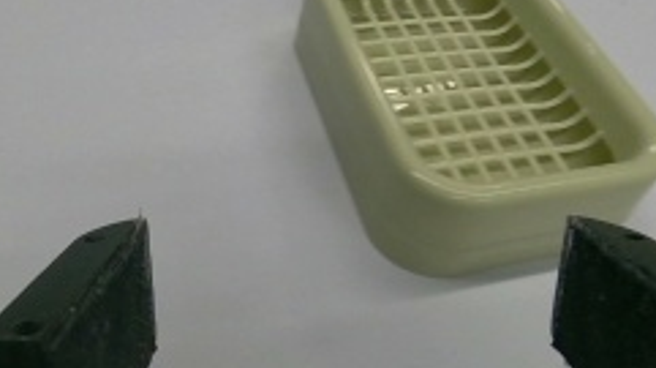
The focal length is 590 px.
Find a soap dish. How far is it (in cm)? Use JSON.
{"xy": [477, 99], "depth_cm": 19.5}
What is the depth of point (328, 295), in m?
0.163
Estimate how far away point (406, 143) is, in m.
0.157
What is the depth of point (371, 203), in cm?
17.1
